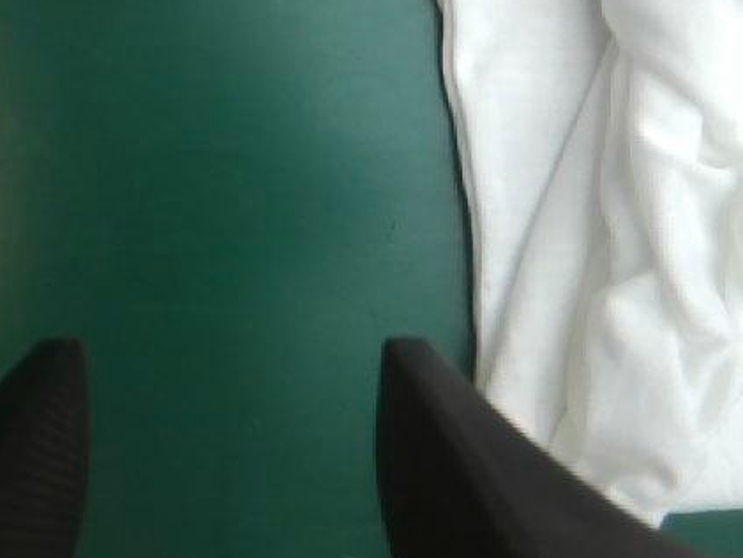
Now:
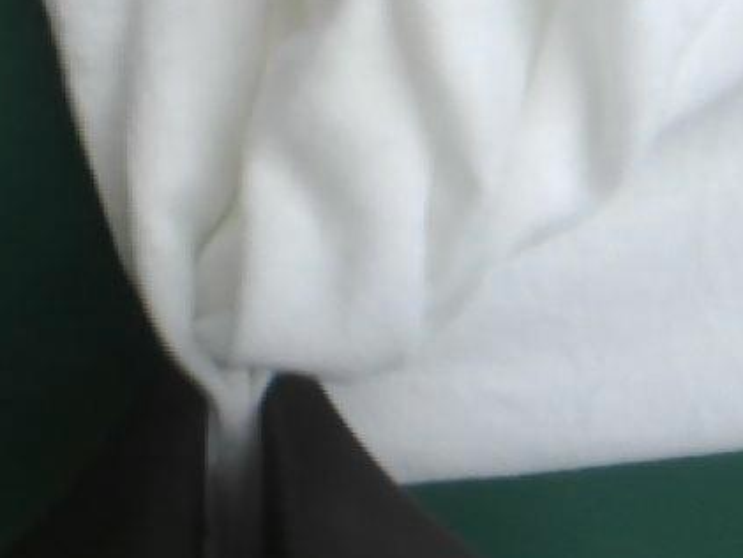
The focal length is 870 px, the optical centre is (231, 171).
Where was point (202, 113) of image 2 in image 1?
[539, 319]
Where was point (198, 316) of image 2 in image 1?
[534, 412]
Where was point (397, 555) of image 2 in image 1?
on the gripper
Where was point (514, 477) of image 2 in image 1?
[680, 516]
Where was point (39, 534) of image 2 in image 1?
on the gripper
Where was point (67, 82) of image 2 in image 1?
[480, 301]
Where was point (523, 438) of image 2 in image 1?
[685, 493]
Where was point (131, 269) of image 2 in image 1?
[500, 388]
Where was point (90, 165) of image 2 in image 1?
[486, 338]
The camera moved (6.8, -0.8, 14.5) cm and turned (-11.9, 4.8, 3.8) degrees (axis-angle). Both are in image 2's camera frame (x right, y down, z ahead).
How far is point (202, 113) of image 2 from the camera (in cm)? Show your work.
In image 1: (539, 319)
Lens distortion: small
Without the rotation = (539, 319) rotated by (11.9, -4.8, -3.8) degrees = (459, 118)
Disparity in x = 459 - 202 = 257 px
Pixels from centre = 459 - 231 = 228 px
Depth = (focal length * move right - pixels from centre * move ahead) / disparity = (870 * 6.8 - 228 * 14.5) / 257 = (5916 - 3306) / 257 = 2610 / 257 = 10.2 cm
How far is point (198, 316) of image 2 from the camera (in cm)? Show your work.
In image 1: (534, 412)
Lens distortion: small
Without the rotation = (534, 412) rotated by (11.9, -4.8, -3.8) degrees = (455, 205)
Disparity in x = 455 - 198 = 257 px
Pixels from centre = 455 - 231 = 224 px
Depth = (focal length * move right - pixels from centre * move ahead) / disparity = (870 * 6.8 - 224 * 14.5) / 257 = (5916 - 3248) / 257 = 2668 / 257 = 10.4 cm
